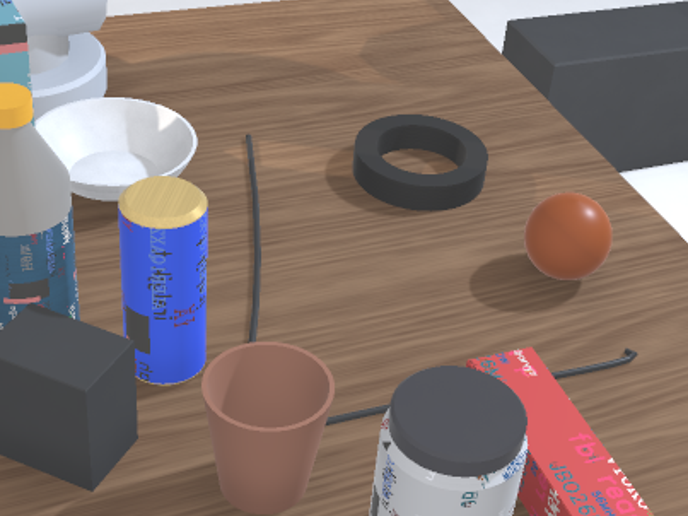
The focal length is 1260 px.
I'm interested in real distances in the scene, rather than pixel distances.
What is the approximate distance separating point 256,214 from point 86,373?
29.9 centimetres

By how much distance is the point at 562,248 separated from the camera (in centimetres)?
91.9

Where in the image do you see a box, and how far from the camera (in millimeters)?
(588,503), 723 millimeters

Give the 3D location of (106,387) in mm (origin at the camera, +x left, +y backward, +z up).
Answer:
(135, -729, -74)

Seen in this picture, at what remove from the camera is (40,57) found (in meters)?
1.066

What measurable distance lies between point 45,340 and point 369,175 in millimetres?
364

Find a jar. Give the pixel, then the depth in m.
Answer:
[446,479], 0.655 m

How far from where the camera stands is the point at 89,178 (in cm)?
101.2

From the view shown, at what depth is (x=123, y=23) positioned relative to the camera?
123.3 cm

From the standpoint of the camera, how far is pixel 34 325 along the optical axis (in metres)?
0.748

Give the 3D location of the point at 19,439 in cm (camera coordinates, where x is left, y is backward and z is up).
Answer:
(19.2, -75.7, -10.8)

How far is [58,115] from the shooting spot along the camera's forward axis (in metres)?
1.030

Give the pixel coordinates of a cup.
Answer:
[267, 398]

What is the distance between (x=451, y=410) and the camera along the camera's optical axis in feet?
2.208

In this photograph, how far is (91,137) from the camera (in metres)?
1.045
